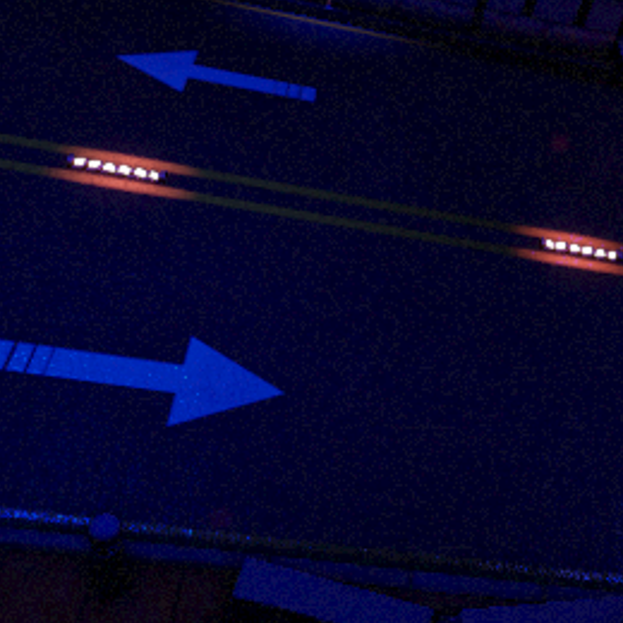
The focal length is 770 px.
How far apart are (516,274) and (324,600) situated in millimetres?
5500

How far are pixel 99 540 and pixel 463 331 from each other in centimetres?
490

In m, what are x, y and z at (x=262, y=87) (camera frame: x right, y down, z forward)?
(-0.67, -3.40, 11.81)

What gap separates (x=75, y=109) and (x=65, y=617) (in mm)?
6955

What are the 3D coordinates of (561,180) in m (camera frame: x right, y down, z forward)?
(3.86, -1.99, 11.25)

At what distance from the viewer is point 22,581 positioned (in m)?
6.51

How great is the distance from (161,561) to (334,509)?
1.62m

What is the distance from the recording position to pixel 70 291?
8.77 metres

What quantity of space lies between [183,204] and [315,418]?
11.4ft

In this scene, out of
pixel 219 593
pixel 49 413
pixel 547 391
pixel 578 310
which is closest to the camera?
pixel 219 593

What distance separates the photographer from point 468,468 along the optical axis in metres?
7.79

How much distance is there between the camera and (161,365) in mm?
8251

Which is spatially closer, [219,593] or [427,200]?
[219,593]

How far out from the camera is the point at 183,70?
11822mm

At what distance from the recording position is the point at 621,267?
33.2ft

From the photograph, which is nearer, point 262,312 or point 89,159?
point 262,312

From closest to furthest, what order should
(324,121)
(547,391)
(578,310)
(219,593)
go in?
(219,593)
(547,391)
(578,310)
(324,121)

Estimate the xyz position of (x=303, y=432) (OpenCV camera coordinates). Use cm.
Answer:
(-3, 123, 788)

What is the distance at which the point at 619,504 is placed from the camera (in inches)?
302

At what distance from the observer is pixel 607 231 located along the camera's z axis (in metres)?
10.6

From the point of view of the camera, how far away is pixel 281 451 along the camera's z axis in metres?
7.72

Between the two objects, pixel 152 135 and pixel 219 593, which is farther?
pixel 152 135

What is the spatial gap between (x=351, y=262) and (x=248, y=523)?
365 centimetres
